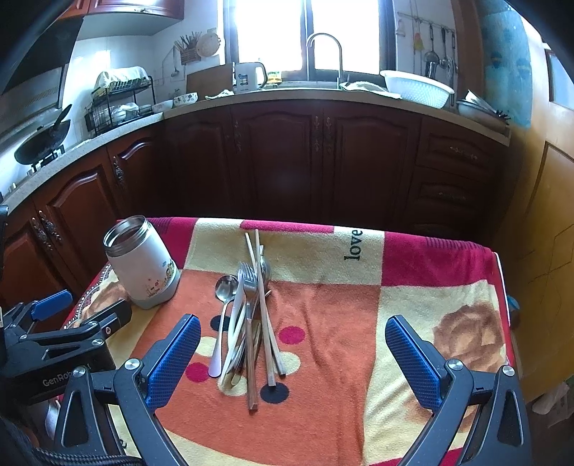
- closest between pixel (x=362, y=335) and pixel (x=107, y=182): pixel (x=362, y=335)
- depth of pixel (x=114, y=230) (metres): 0.277
- pixel (x=411, y=280) range from camera (metres): 0.310
- pixel (x=388, y=332) camera distance (metres): 0.109
- d(pixel (x=114, y=230), pixel (x=362, y=335)) (metres): 0.412
- depth order pixel (x=210, y=102) vs pixel (x=296, y=232) - farther: pixel (x=210, y=102)
